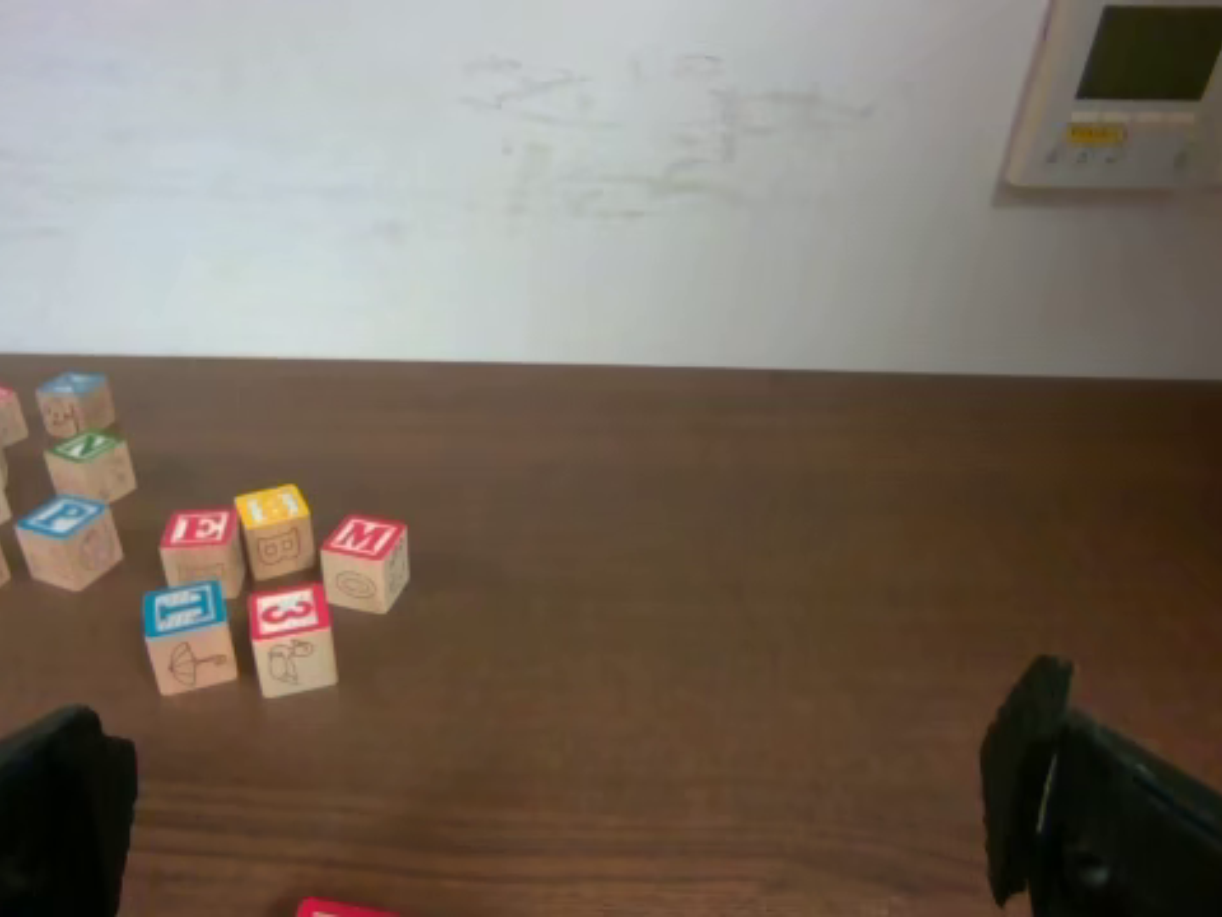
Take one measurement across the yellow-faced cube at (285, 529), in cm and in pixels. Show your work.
Real size ≈ 2.9 cm
Edge pixels: (246, 537), (308, 525)
Apparent size = √((308 − 246)² + (537 − 525)²) = 63 px
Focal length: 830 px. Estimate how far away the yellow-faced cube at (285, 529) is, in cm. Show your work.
Depth = focal length × real size / apparent size = 830 × 2.9 / 63 = 38.2 cm
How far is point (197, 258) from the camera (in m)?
0.59
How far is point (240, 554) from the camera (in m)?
0.39
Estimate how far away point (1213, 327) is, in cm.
61.3
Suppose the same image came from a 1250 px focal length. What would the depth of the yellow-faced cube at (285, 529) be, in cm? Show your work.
Depth = focal length × real size / apparent size = 1250 × 2.9 / 63 = 57.5 cm
